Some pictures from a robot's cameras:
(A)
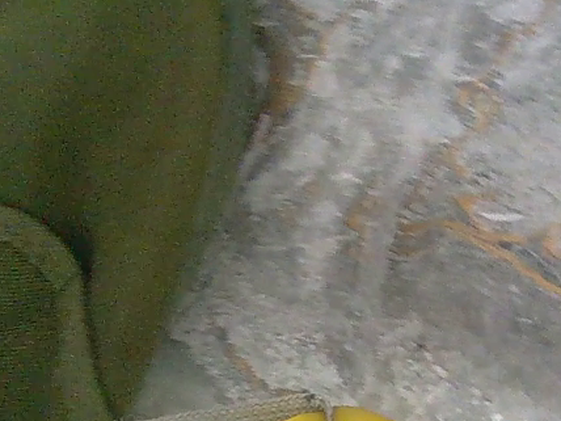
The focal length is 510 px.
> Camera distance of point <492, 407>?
12.1cm
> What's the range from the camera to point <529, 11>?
12.0cm
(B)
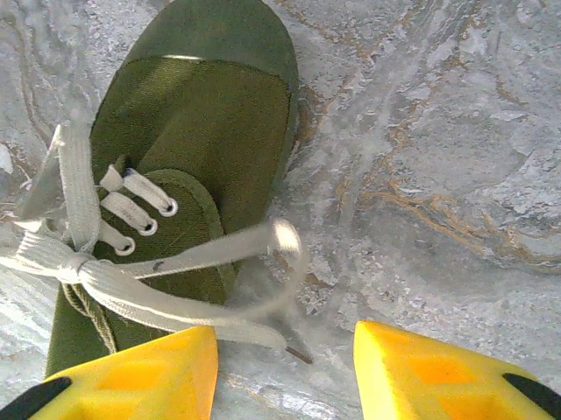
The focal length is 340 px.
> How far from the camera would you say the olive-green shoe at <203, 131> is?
15.1cm
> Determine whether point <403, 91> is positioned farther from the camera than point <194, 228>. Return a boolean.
True
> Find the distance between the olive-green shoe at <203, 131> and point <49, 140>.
12.9cm
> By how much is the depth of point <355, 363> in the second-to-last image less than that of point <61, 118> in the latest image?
8.5cm
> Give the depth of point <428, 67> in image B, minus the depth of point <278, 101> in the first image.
4.1cm
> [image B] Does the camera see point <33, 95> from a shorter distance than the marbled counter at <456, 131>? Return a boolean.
False
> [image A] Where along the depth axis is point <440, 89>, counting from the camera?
12.4cm
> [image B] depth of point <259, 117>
15.5cm
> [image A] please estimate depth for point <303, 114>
13.1cm
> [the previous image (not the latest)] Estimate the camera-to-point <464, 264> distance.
12.3cm
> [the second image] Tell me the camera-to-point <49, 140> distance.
21.4cm
